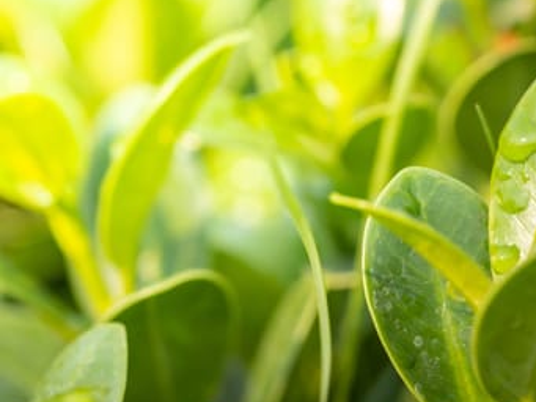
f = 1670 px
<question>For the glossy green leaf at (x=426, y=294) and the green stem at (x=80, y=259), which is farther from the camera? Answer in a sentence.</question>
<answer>I think the green stem.</answer>
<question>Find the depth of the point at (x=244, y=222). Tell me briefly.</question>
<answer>About 29.9cm from the camera.</answer>
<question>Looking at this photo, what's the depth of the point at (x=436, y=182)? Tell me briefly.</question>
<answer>21.3cm.</answer>
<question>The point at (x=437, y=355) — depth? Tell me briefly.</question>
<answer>About 20.9cm from the camera.</answer>
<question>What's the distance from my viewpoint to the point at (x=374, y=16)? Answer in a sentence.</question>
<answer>The camera is 28.6cm from the point at (x=374, y=16).</answer>
